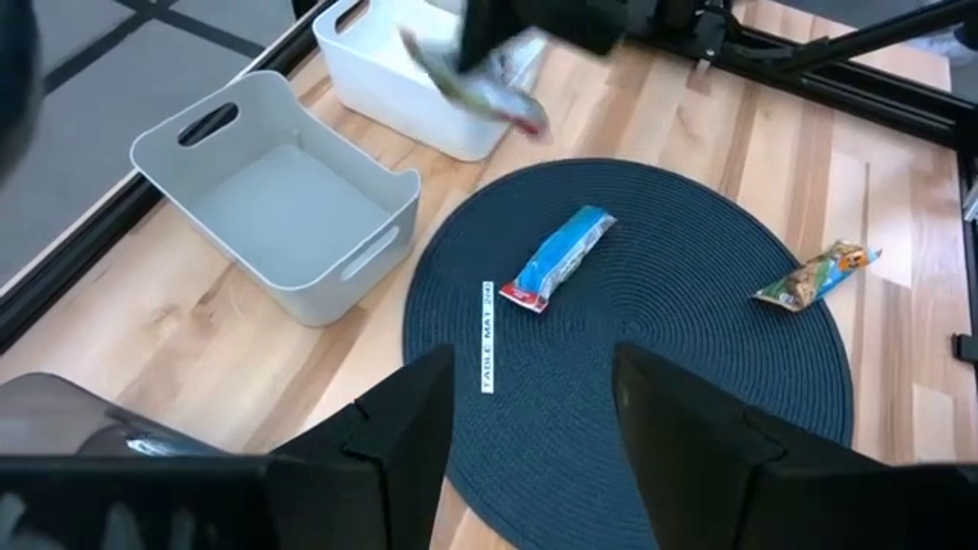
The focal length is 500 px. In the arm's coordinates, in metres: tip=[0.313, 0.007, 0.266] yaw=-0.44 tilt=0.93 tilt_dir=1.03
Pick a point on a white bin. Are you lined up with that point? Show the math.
White bin: pixel (382, 100)
Spot straight below the gripper: (456, 523)
Offset right in the image: about -0.089 m
Offset up in the image: about 0.361 m
Image right, in the arm's axes = (cos(yaw), sin(yaw)) = (cos(-0.44), sin(-0.44)) = (0.905, -0.426)
Image up, in the arm's axes = (-sin(yaw), cos(yaw)) = (0.426, 0.905)
Move = offset right * image right + offset up * image up = -0.089 * (0.905, -0.426) + 0.361 * (0.426, 0.905) = (0.073, 0.365) m
New position = tip + move = (0.313, 0.007) + (0.073, 0.365) = (0.386, 0.372) m
Distance to move = sqrt(0.073^2 + 0.365^2) = 0.372 m
Lined up (within 0.02 m)? 0.372 >= 0.02, so no
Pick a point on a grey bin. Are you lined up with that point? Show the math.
Grey bin: pixel (283, 193)
Spot straight below the gripper: (456, 523)
Offset right in the image: about -0.172 m
Offset up in the image: about 0.272 m
Image right, in the arm's axes = (cos(yaw), sin(yaw)) = (cos(-0.44), sin(-0.44)) = (0.905, -0.426)
Image up, in the arm's axes = (-sin(yaw), cos(yaw)) = (0.426, 0.905)
Move = offset right * image right + offset up * image up = -0.172 * (0.905, -0.426) + 0.272 * (0.426, 0.905) = (-0.040, 0.319) m
New position = tip + move = (0.313, 0.007) + (-0.040, 0.319) = (0.273, 0.326) m
Distance to move = sqrt((-0.040)^2 + 0.319^2) = 0.321 m
Lined up (within 0.02 m)? 0.321 >= 0.02, so no
